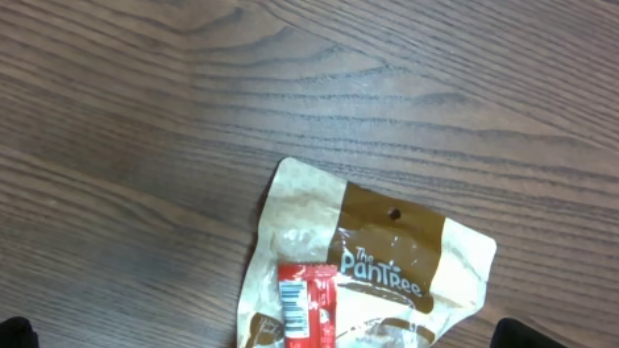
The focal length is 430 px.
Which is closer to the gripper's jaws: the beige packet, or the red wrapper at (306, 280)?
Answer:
The red wrapper.
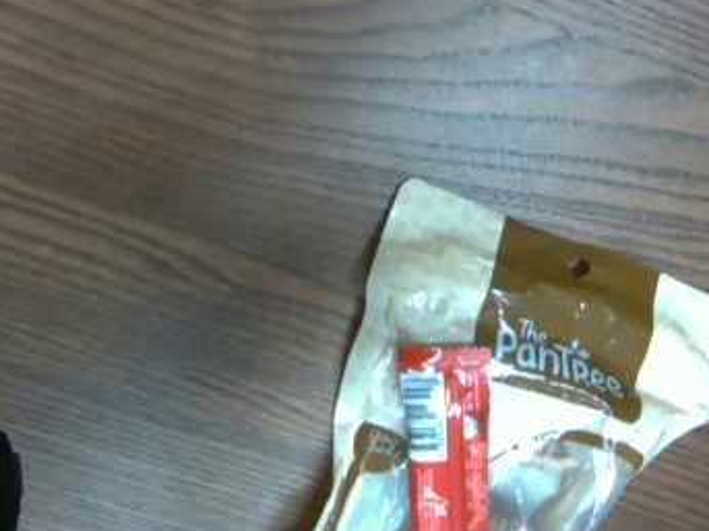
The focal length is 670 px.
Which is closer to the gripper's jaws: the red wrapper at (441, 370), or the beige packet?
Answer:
The red wrapper.
